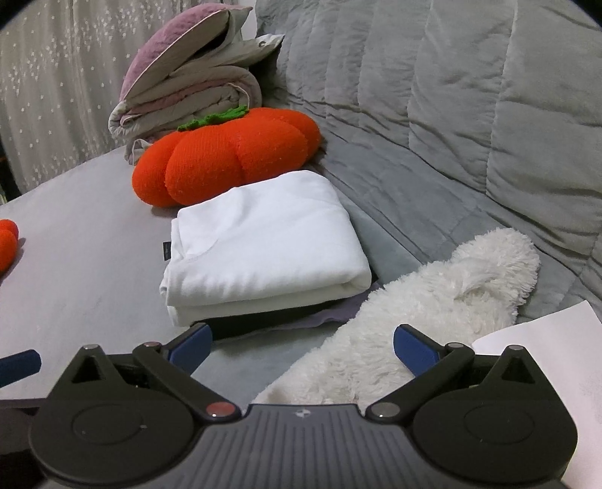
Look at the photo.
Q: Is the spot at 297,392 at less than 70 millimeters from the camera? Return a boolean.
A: false
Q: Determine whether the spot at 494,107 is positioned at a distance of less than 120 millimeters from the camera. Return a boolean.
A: false
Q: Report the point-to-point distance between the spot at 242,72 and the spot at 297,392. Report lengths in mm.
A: 912 millimeters
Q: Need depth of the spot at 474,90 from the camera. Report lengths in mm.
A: 213 millimeters
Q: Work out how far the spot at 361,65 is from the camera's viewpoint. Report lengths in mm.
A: 393 millimeters
